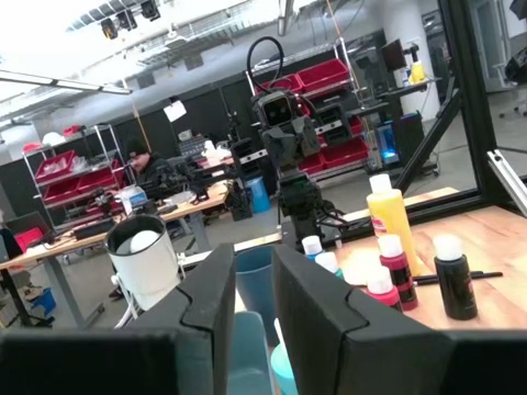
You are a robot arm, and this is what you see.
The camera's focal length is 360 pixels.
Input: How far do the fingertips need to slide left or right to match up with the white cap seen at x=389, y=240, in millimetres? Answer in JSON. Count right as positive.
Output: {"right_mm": 204}
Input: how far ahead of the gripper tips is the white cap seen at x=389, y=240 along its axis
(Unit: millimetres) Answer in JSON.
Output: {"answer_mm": 317}
